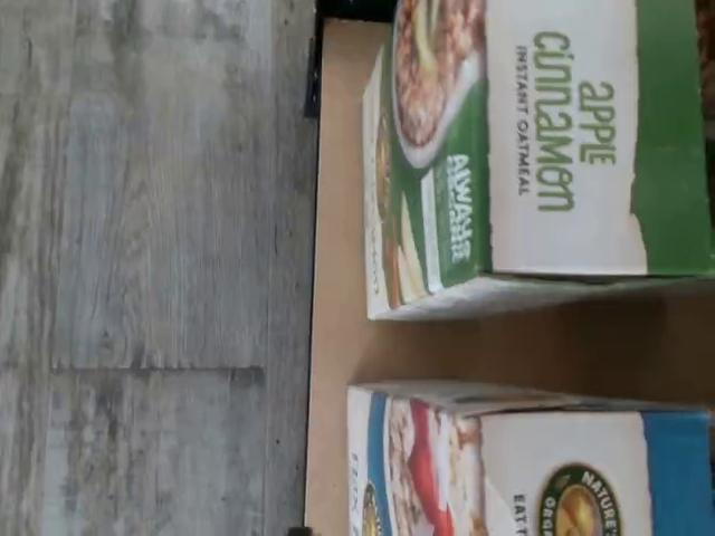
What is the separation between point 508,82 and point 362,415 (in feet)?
0.570

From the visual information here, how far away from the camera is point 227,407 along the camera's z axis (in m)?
0.434

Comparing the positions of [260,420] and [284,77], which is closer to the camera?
[260,420]

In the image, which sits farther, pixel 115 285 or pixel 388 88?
pixel 115 285

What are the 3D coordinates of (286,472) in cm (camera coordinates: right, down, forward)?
(-5.2, 12.4, 43.4)

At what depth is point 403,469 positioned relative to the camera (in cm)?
22.9

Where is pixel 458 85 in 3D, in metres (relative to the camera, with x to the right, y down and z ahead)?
(0.025, -0.052, 0.182)

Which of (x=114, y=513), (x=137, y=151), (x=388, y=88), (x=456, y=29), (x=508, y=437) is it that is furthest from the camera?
(x=137, y=151)

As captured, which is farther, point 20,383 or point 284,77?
point 284,77

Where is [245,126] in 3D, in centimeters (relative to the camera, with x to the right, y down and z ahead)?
(-8.3, -10.5, 46.0)

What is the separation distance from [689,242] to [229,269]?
0.321 metres

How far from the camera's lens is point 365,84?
15.19 inches

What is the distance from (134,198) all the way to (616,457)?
0.365 meters

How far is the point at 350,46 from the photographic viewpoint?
38.8 cm

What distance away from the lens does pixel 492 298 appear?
221 mm

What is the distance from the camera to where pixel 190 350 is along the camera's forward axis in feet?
1.432

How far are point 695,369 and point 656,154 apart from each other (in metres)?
0.239

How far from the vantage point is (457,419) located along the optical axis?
0.167 metres

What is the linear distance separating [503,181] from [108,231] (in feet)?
1.105

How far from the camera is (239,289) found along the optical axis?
445 millimetres

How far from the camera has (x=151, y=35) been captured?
46.2 cm

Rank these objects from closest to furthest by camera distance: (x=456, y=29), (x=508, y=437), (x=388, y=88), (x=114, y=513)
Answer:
(x=508, y=437)
(x=456, y=29)
(x=388, y=88)
(x=114, y=513)

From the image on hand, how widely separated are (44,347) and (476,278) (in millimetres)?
346
